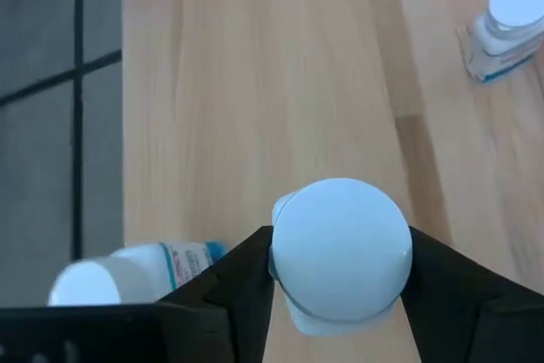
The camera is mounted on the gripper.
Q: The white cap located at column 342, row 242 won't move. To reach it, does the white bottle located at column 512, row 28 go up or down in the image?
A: down
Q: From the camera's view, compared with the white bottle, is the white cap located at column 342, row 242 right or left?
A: left
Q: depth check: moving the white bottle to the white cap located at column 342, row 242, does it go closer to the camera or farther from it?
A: closer
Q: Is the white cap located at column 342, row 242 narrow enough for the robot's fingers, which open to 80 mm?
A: yep
